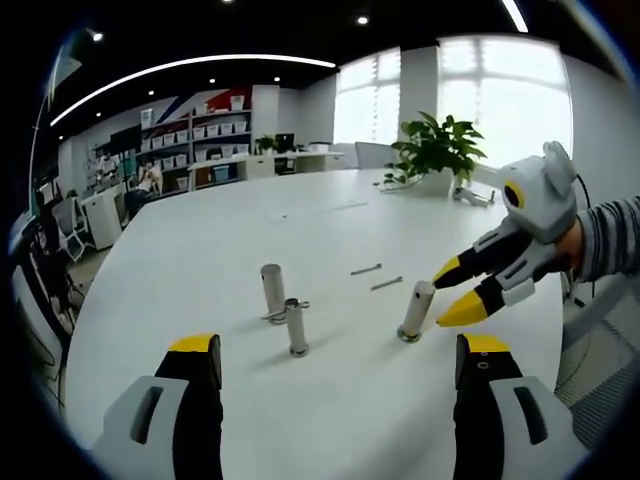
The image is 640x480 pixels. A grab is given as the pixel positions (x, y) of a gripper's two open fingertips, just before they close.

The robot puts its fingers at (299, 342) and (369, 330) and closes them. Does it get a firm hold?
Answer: No

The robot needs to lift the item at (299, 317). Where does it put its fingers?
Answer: [[276, 327], [322, 328]]

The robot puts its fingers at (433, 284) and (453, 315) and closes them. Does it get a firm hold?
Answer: No

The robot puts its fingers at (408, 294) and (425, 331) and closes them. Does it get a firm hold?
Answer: Yes

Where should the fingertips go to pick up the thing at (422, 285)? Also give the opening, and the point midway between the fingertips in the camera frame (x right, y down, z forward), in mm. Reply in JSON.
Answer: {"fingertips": [[406, 290], [429, 336]], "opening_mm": 64, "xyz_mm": [80, 63, 186]}

